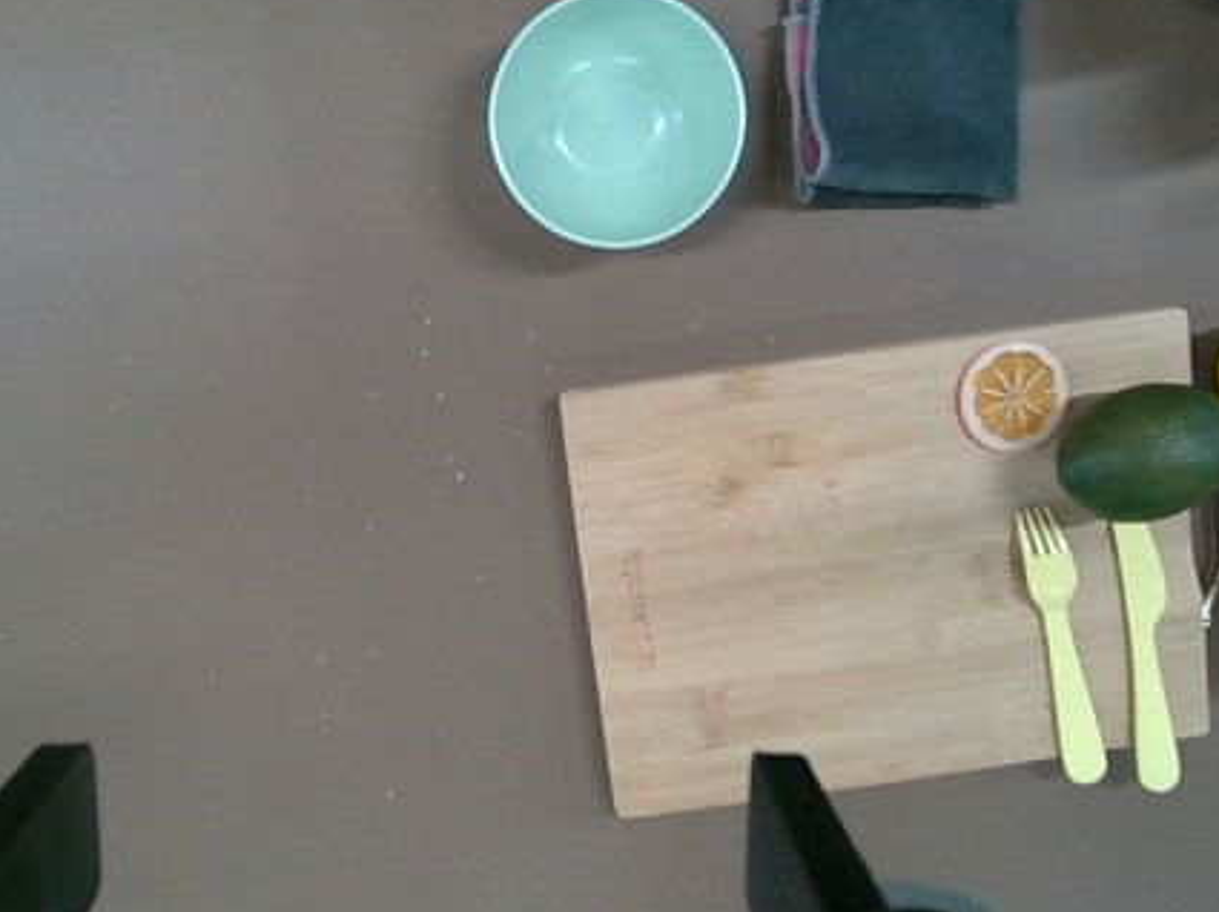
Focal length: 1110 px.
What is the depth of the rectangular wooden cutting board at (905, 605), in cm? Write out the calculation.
True size ≈ 23.9 cm
Edges: (870, 350), (929, 776)
Apparent size = √((929 - 870)² + (776 - 350)²) = 430 px
Distance = focal length · true size / apparent size = 1110 · 23.9 / 430 = 61.7 cm
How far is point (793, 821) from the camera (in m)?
0.128
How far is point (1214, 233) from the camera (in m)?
0.579
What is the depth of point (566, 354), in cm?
58.5
